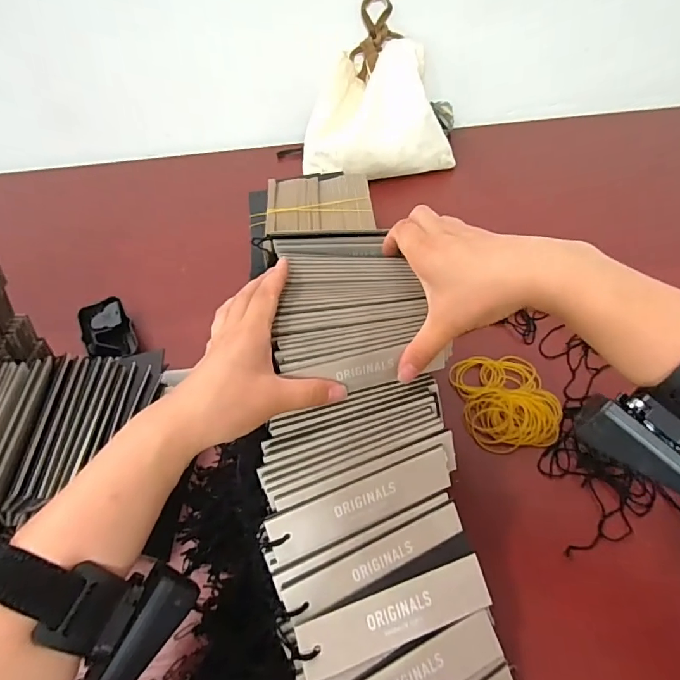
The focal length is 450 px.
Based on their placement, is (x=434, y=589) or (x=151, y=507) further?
(x=434, y=589)

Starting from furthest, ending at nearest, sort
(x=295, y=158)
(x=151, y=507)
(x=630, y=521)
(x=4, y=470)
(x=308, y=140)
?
(x=295, y=158) > (x=308, y=140) > (x=630, y=521) > (x=4, y=470) > (x=151, y=507)

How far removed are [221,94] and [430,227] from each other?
2.337ft

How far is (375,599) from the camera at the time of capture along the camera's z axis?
0.963 feet

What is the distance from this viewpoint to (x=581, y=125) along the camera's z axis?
91.8cm

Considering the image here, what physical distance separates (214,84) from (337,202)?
565 mm

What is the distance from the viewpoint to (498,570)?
1.176ft

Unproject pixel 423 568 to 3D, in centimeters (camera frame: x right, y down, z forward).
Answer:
(5.6, 15.1, 30.3)

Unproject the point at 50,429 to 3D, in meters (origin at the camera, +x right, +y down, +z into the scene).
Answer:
(-0.225, 0.069, 0.363)

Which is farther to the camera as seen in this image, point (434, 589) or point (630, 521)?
point (630, 521)

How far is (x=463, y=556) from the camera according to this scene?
307mm

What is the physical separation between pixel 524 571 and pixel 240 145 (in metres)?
0.87

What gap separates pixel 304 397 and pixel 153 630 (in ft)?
0.51

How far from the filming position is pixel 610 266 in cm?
25.0

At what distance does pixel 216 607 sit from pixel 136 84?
0.84 meters

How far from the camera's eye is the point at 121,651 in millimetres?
254

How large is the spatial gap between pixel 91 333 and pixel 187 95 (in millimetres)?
543

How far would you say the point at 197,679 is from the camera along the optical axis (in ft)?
1.07

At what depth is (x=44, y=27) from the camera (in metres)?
0.75

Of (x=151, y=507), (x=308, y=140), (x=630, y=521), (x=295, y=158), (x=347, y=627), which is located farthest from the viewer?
(x=295, y=158)

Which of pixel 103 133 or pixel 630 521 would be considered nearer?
pixel 630 521

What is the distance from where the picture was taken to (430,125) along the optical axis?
730mm

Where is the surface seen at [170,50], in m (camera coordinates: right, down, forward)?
(-0.301, -0.514, 0.798)
